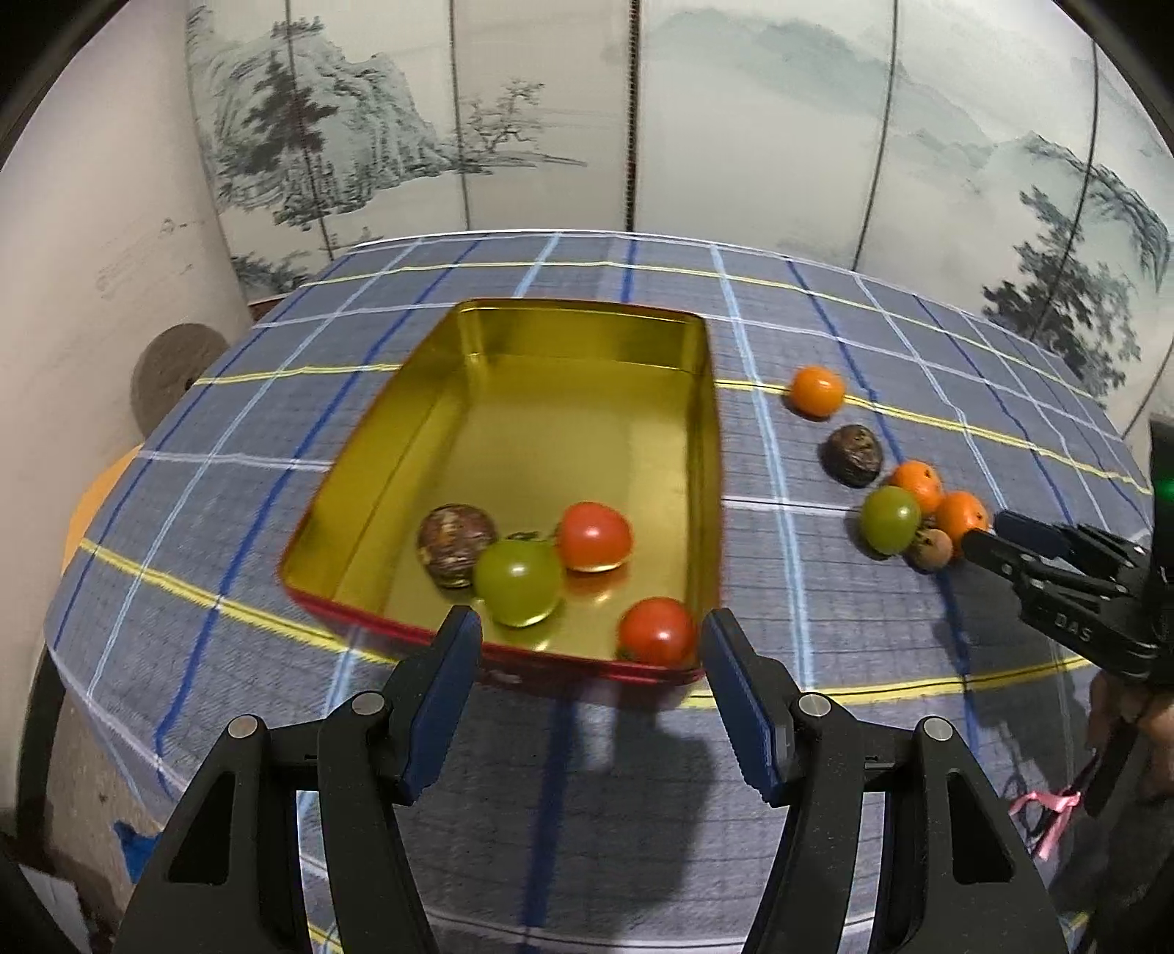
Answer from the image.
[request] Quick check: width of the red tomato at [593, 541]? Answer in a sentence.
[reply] That'd be about 33 millimeters.
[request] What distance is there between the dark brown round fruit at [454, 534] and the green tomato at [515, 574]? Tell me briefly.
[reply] roughly 37 millimeters
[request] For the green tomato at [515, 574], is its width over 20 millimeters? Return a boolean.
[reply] true
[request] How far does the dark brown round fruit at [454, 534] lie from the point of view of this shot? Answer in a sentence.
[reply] Its depth is about 191 millimeters.
